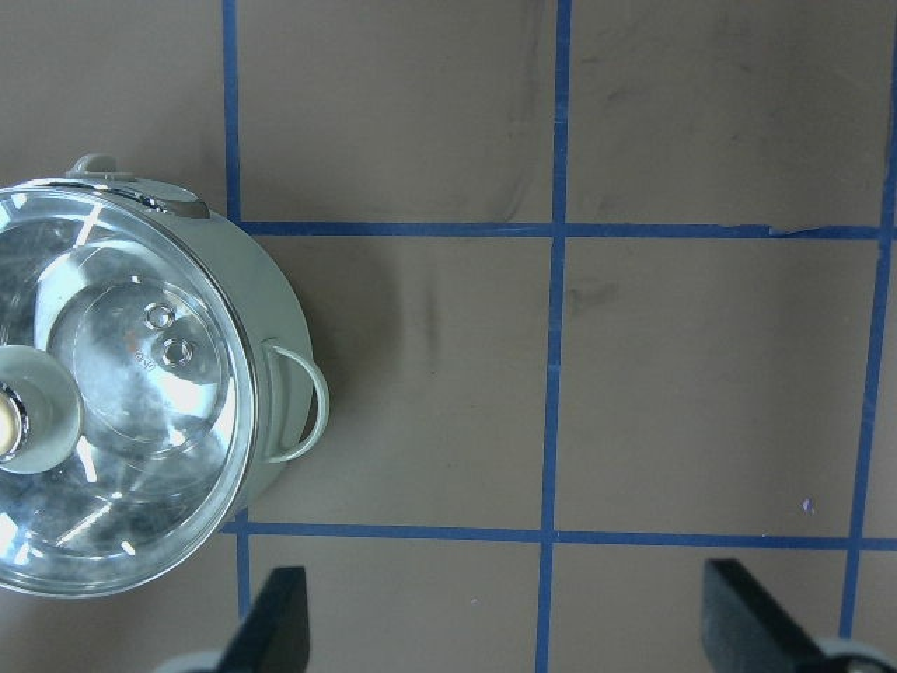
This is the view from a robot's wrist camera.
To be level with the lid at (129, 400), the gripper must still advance 289mm.
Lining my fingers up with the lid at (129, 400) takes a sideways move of 236mm left.
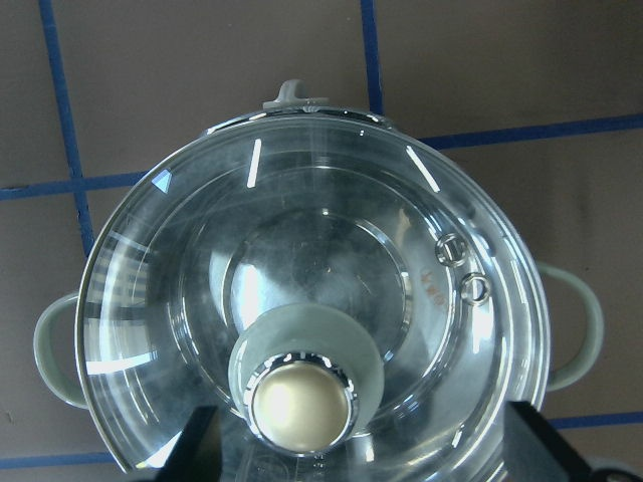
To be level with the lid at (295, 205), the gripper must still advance 137mm.
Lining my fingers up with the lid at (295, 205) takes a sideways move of 30mm left.
